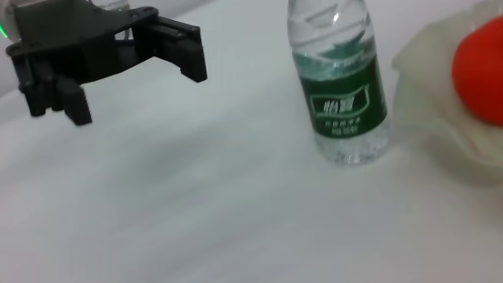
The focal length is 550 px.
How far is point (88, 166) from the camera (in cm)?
57.2
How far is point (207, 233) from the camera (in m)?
0.428
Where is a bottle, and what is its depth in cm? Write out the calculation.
Position in the image: (332, 41)
Opposite edges: (293, 53), (373, 33)
Size in the image = √((373 − 293)² + (53 − 33)²) = 82 px
True size ≈ 5.7 cm
Distance from the camera = focal length × true size / size in the image = 550 × 5.7 / 82 = 38.2 cm
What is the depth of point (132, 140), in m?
0.590
